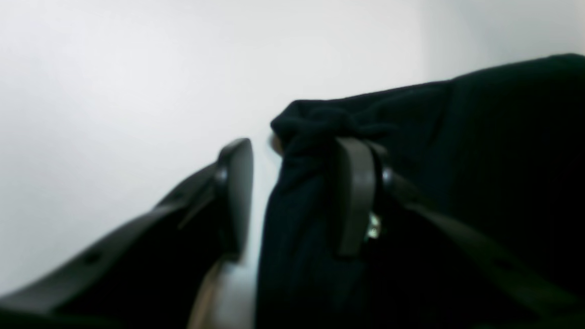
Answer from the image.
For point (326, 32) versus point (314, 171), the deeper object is point (326, 32).
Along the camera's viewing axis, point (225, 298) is 106 mm out.
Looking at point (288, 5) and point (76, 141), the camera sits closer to point (76, 141).
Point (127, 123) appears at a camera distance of 103 mm.
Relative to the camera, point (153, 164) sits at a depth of 105 mm.
